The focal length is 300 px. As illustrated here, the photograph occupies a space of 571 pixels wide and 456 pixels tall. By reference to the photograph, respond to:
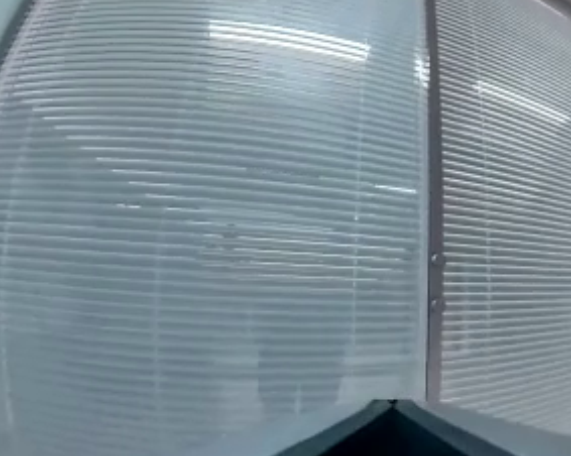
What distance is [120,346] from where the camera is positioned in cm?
52.4

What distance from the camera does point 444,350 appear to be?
1.737ft

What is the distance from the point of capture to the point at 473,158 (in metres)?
0.60

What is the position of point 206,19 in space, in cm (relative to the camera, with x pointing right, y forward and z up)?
(-19.0, 62.0, 44.1)

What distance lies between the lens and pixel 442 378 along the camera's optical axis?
519 mm

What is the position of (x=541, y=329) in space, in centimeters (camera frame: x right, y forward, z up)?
(61.5, 54.1, -25.0)

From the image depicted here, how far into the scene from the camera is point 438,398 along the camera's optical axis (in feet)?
1.67

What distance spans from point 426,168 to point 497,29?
571mm

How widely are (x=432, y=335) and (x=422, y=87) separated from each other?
22.09 inches

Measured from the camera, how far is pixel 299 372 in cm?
52.5

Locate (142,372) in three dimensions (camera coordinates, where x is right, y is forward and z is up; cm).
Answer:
(-26.6, 51.8, -24.4)

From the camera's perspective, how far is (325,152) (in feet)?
1.95

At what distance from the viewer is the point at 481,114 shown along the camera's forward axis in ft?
2.05

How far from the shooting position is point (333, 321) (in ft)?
1.78

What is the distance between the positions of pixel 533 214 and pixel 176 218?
2.620 ft

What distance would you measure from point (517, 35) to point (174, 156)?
100.8 cm

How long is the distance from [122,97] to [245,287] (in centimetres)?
43.6

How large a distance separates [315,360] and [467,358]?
1.076 feet
